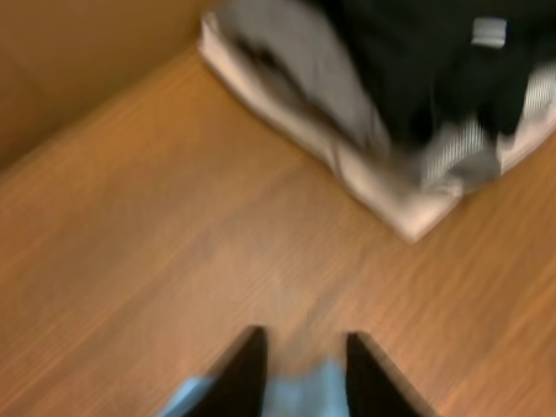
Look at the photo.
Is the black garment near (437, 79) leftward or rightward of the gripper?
Right.
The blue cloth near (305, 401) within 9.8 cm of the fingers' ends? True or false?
False.
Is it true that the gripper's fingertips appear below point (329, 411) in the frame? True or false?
False.
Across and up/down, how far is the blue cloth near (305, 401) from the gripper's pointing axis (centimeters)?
Left 0.2 cm, down 17.5 cm.
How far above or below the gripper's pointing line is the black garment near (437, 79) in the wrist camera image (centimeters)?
Up 3.4 cm.
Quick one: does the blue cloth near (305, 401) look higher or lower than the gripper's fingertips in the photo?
Lower.
